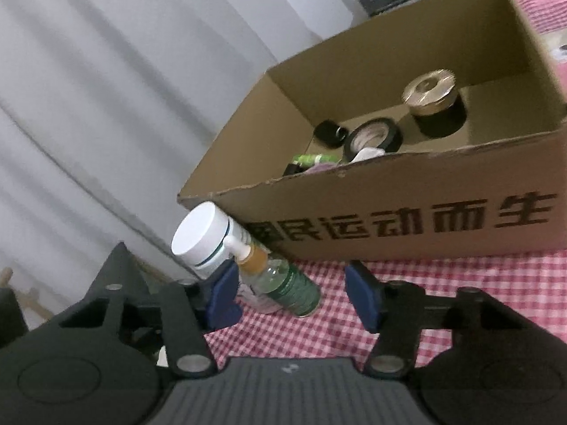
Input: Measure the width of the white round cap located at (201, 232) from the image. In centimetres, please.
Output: 5.1 cm
